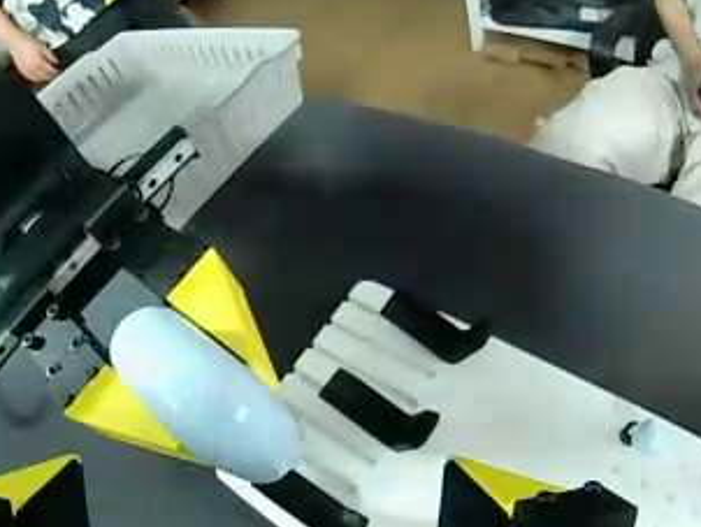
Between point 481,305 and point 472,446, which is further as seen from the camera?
point 481,305

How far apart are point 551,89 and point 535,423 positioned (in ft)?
5.651

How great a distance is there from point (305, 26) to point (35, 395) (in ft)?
7.994

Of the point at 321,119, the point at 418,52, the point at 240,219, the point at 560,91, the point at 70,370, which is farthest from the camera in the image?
the point at 418,52

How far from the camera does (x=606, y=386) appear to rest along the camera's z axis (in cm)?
25.8

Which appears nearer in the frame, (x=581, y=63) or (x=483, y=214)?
(x=483, y=214)

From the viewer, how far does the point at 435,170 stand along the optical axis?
396mm

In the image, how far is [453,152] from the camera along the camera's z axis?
16.04 inches

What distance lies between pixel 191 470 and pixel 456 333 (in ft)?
0.590

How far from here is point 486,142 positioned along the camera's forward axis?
1.341 ft

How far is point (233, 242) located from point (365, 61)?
72.01 inches

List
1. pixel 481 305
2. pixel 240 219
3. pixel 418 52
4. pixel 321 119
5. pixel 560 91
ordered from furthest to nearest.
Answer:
pixel 418 52 > pixel 560 91 > pixel 321 119 > pixel 240 219 > pixel 481 305

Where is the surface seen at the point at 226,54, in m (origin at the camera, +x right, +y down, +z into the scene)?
(-0.136, -0.244, 0.520)

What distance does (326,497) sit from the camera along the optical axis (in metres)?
0.227

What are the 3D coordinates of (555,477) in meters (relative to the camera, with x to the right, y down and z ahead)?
(0.112, 0.109, 0.227)

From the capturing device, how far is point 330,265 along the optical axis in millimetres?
355

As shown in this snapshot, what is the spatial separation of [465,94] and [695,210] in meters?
1.523

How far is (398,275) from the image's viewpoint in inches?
13.33

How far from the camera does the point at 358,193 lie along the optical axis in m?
0.395

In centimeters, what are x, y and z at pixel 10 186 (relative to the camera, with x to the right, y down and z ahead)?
(-12.4, -3.1, 14.9)

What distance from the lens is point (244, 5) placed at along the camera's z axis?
9.124 ft

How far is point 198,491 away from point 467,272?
8.81 inches

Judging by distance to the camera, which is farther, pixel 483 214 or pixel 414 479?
pixel 483 214
